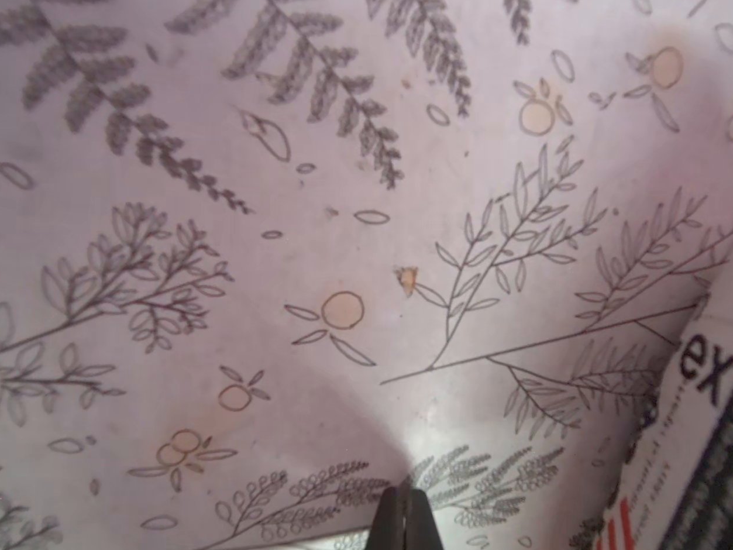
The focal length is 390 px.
Please determine whether the point at (620, 248) is closer to the camera than the point at (154, 57).

No.

What's the camera depth reading for the point at (688, 348)? I need it in cm. Answer in a sentence.

The estimated depth of the point at (688, 348) from the camera is 8.4 centimeters.

Along the viewing direction, how far away is the point at (710, 165)? I need it in cm. Answer in a sentence.

The camera is separated from the point at (710, 165) by 8.8 centimeters.

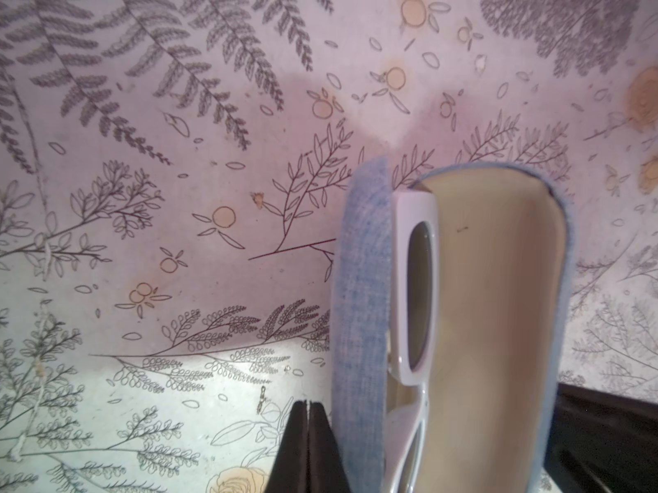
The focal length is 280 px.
Please determine whether the point at (110, 134) is closer to the camera than the point at (239, 404).

Yes.

What's the camera depth reading for the point at (251, 125)? I need it in cm. Answer in a sentence.

The estimated depth of the point at (251, 125) from the camera is 10.6 centimeters.

Along the viewing direction, how far away is the point at (633, 171)? I need it in cm. Answer in a sentence.

The camera is separated from the point at (633, 171) by 16.3 centimeters.

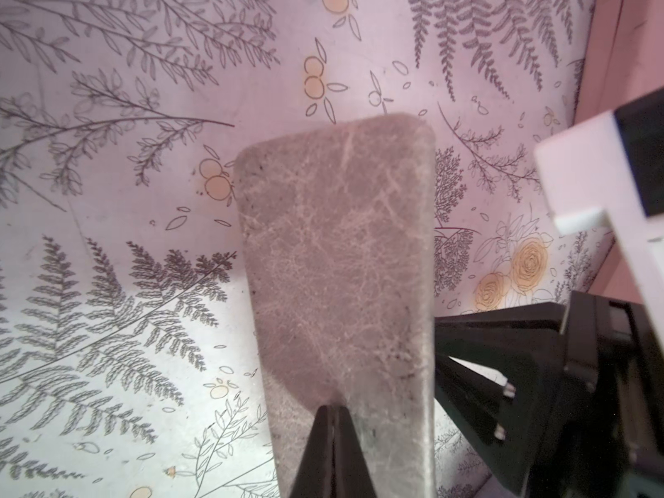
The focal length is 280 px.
Please determine whether the point at (642, 211) is closer to the camera than the point at (562, 270).

Yes.

What's the camera depth reading for the point at (399, 56)? I need it in cm. Answer in a sentence.

The estimated depth of the point at (399, 56) from the camera is 14.2 centimeters.

Along the viewing direction, how far away is the point at (133, 405)? I need it in cm. Answer in a sentence.

The camera is separated from the point at (133, 405) by 12.5 centimeters.

